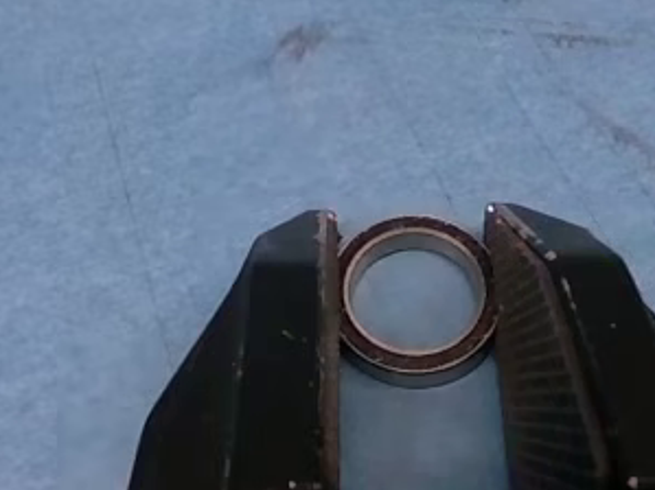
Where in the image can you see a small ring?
(417, 298)

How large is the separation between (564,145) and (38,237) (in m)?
0.07

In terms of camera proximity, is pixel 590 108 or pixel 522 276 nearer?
pixel 522 276

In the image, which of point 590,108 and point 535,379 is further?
point 590,108

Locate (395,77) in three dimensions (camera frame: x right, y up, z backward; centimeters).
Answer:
(1.0, 2.5, -12.8)

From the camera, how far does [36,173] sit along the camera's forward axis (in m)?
0.12

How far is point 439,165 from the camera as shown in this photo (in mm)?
118

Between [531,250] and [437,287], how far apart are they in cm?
2.1

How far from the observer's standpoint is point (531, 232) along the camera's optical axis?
9.4cm

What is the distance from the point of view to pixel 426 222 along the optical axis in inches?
4.27

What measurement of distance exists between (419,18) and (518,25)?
1.5 centimetres

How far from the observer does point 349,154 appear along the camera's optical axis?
0.12 metres

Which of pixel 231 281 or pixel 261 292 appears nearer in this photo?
pixel 261 292

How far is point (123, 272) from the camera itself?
0.11 meters

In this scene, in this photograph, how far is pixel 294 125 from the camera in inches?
4.88

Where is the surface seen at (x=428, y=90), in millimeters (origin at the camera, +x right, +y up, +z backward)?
(15, 23, -126)

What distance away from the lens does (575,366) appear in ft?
0.24

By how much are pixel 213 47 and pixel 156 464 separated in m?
0.08
